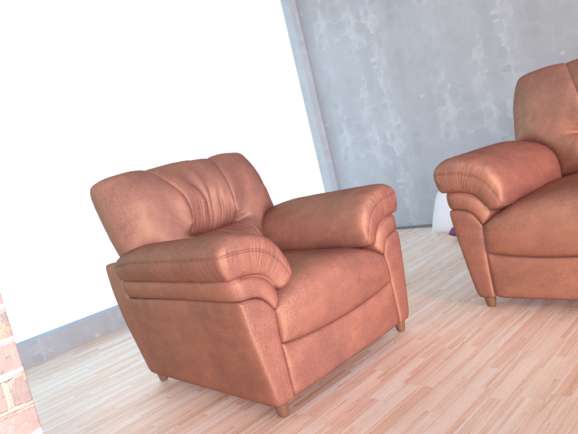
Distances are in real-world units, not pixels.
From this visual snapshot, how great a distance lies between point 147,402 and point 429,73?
3141 mm

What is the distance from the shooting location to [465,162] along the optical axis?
204cm

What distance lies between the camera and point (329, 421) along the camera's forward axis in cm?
153

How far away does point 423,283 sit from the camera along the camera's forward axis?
269 centimetres

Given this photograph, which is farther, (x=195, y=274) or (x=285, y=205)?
(x=285, y=205)

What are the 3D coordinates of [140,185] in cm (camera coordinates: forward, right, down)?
(210, -62, -13)

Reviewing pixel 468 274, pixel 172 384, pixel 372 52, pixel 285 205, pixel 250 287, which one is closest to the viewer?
pixel 250 287

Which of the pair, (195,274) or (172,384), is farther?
(172,384)

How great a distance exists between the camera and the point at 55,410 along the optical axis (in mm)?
2153

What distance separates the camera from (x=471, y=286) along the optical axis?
8.08 feet

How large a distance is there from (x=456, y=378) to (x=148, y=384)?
1.31m

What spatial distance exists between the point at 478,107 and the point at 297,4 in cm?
202

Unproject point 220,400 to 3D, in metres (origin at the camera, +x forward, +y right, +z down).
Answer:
(1.86, -0.25, 0.68)

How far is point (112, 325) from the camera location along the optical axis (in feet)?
10.7

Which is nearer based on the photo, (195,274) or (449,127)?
(195,274)

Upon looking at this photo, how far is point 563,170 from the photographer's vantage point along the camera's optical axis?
2.35 meters

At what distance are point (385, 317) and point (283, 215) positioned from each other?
0.66m

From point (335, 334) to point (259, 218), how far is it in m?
0.78

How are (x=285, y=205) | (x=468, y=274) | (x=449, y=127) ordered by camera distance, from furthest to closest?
(x=449, y=127)
(x=468, y=274)
(x=285, y=205)

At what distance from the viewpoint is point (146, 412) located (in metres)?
1.91

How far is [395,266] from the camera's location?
206 centimetres

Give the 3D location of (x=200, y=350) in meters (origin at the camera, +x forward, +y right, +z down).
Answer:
(1.78, -0.31, 0.47)

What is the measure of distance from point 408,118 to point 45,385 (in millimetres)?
3205
